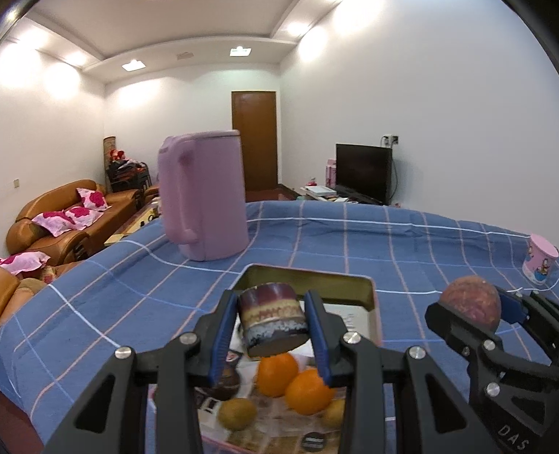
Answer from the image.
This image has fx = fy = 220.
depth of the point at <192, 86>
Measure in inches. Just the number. 134.0
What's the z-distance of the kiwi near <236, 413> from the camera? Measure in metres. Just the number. 0.109
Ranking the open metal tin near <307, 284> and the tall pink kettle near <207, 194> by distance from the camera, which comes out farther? tall pink kettle
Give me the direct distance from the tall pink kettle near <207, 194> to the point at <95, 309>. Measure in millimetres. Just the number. 243
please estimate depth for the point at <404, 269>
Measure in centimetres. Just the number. 32.3
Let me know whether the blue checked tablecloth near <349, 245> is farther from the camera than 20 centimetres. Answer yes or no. Yes.
